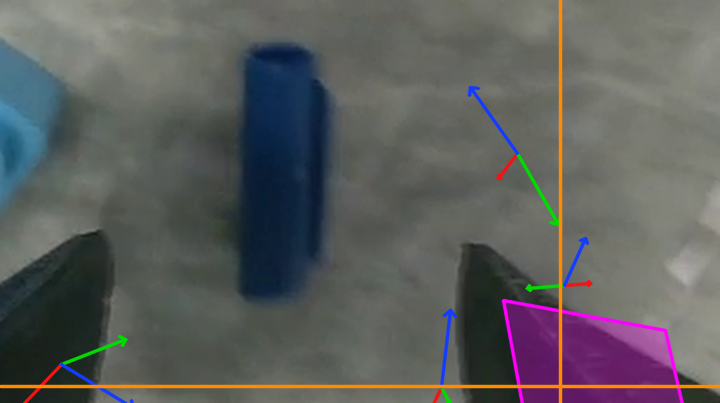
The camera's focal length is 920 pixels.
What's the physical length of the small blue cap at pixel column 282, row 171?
~43mm.
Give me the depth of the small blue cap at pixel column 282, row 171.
~144mm.
